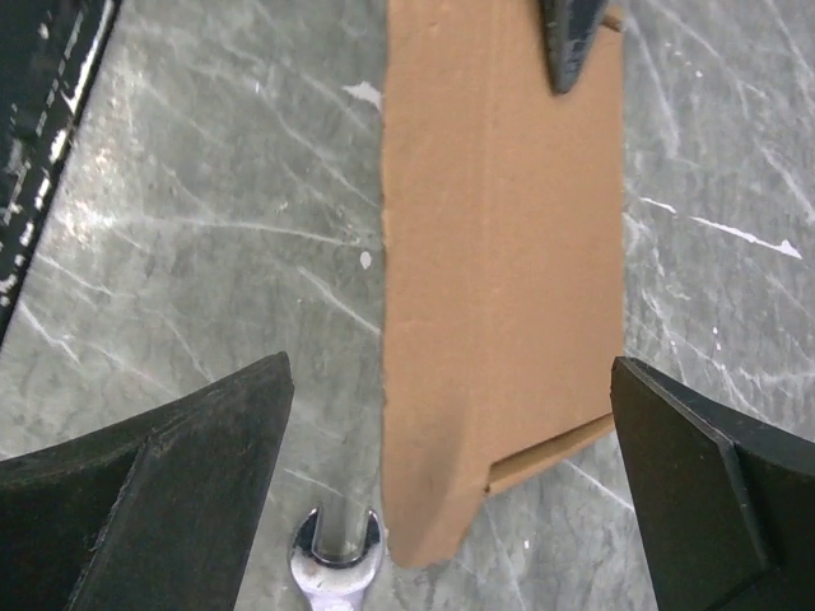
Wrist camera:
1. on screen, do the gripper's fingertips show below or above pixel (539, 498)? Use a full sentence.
In the picture, the gripper's fingertips are above pixel (539, 498).
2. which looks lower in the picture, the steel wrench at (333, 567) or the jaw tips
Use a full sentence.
The steel wrench at (333, 567) is lower in the picture.
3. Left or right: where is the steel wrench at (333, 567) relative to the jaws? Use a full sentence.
Compared with the jaws, the steel wrench at (333, 567) is off to the left.
